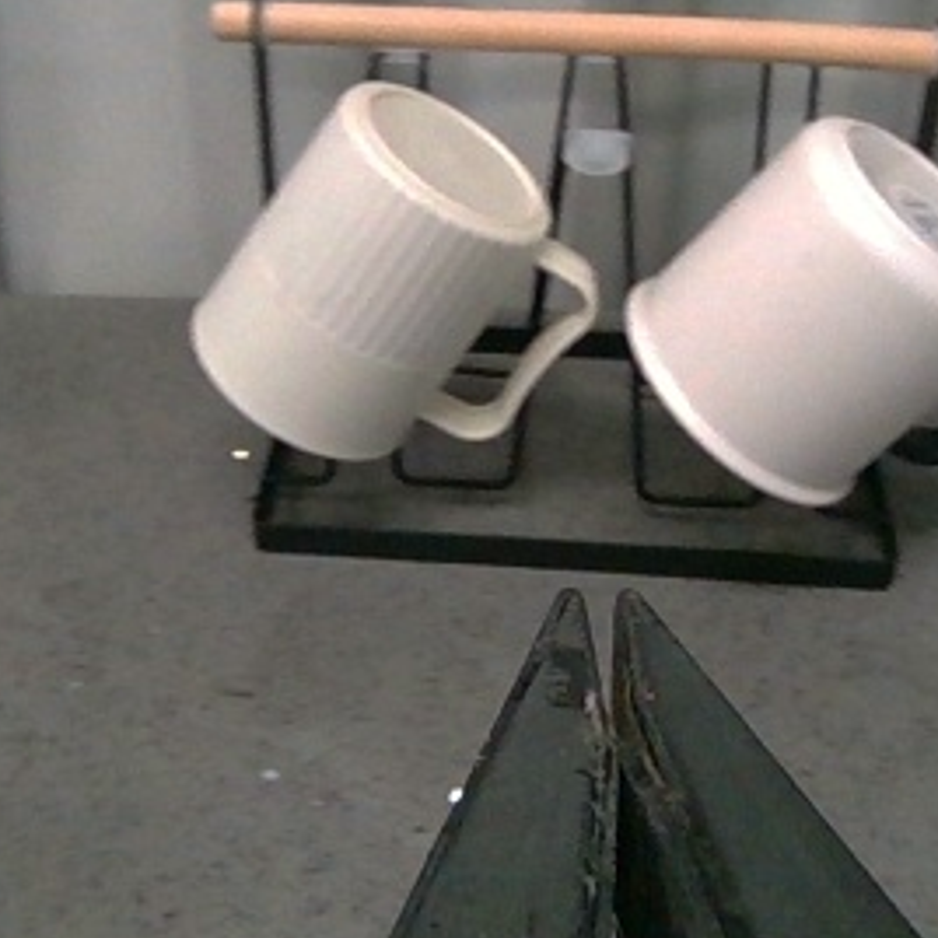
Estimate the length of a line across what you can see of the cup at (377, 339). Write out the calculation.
Actual span ≈ 12.2 cm
Edge pixels: (301, 450), (508, 151)
Apparent span = √((508 - 301)² + (450 - 151)²) = 364 px
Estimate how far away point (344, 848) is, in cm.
39.5
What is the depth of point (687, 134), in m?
0.551
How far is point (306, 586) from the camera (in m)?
0.485
